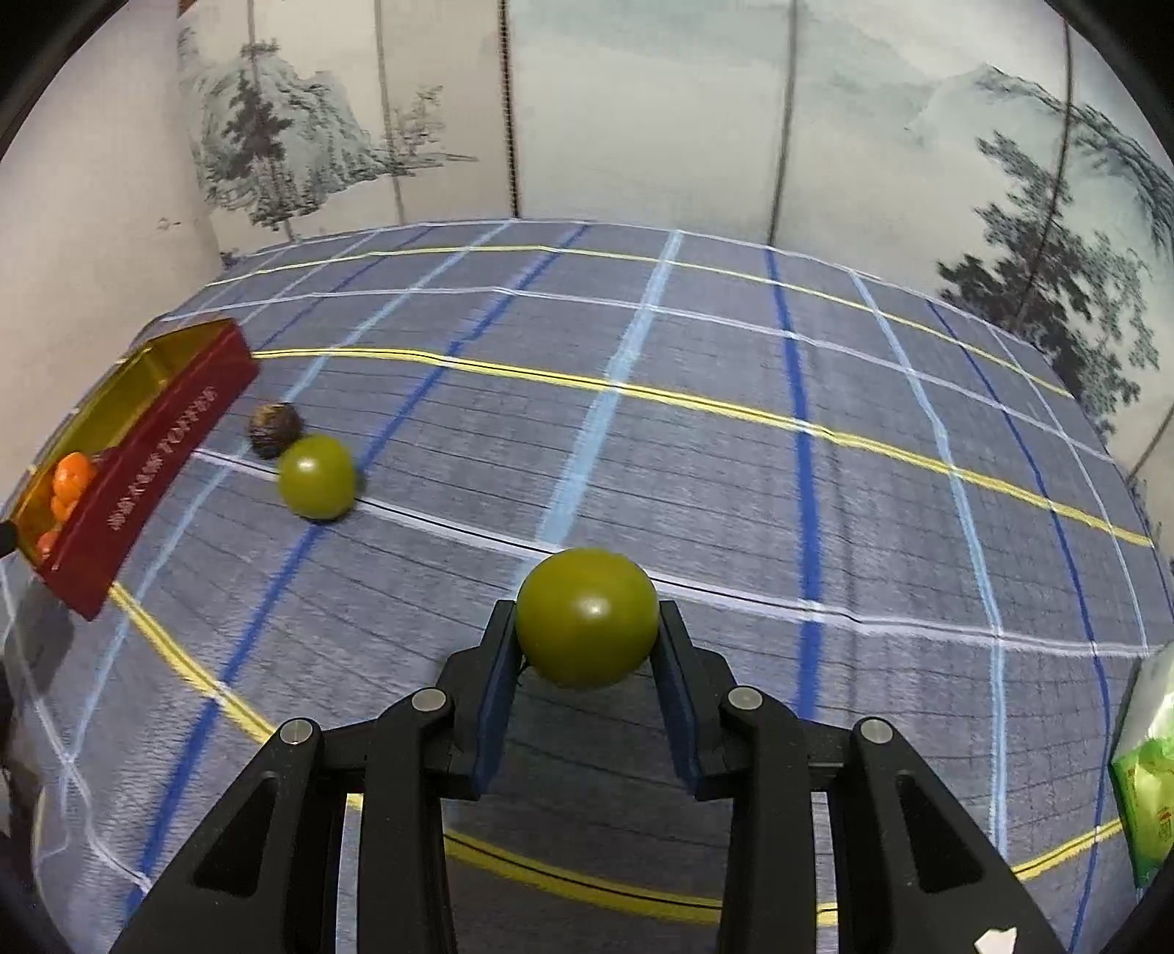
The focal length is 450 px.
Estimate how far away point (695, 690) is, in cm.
8.0
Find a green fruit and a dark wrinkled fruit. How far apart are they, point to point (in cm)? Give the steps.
Green fruit: at (588, 610), depth: about 9.6 cm
Dark wrinkled fruit: at (275, 425), depth: about 20.6 cm
Offset across the image: about 18.3 cm
Depth offset = 20.6 - 9.6 = 11.0 cm
Total distance = sqrt(offset across the image^2 + depth offset^2) = sqrt(18.3^2 + 11.0^2) = 21.4 cm
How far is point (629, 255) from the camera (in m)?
0.38
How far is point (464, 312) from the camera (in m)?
0.31
